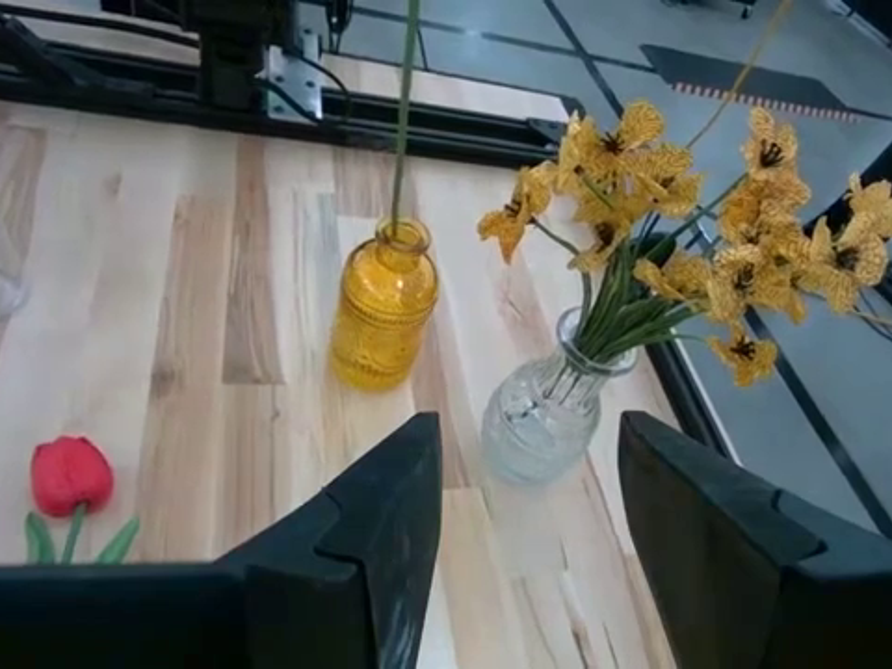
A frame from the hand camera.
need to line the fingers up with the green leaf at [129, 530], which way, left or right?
left
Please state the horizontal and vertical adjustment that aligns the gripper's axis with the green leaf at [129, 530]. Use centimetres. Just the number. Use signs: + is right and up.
-20.4, -16.2
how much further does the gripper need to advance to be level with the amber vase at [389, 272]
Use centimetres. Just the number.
27.3
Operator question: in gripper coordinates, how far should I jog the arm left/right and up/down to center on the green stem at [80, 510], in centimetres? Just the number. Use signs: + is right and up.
-22.8, -14.8
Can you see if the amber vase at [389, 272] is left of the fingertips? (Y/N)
Y
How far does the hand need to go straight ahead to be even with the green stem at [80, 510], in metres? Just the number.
0.177
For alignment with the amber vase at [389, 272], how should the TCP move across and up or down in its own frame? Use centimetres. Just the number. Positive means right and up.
-6.5, -3.8
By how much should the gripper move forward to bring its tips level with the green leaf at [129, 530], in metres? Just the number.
0.177
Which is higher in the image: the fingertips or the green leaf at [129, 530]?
the fingertips
